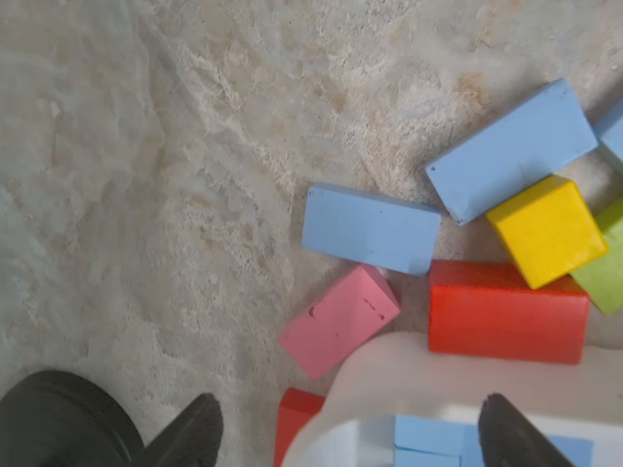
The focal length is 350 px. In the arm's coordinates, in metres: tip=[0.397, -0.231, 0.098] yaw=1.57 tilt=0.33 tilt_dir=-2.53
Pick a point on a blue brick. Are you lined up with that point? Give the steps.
Blue brick: pixel (524, 148)
Going straight down, the gripper lands at: (380, 298)
Error right in the picture ≈ 0.056 m
Error up in the picture ≈ 0.064 m
Picture right, in the arm's axes = (cos(yaw), sin(yaw)) = (cos(1.57), sin(1.57)) = (0.001, 1.000)
Picture up, in the arm's axes = (-sin(yaw), cos(yaw)) = (-1.000, 0.001)
Move = error right * picture right + error up * picture up = 0.056 * (0.001, 1.000) + 0.064 * (-1.000, 0.001) = (-0.064, 0.056) m
Goal = tip + move = (0.397, -0.231) + (-0.064, 0.056) = (0.333, -0.175) m
Distance to move = sqrt((-0.064)^2 + 0.056^2) = 0.085 m
Lined up (within 0.02 m)? 0.085 >= 0.02, so no
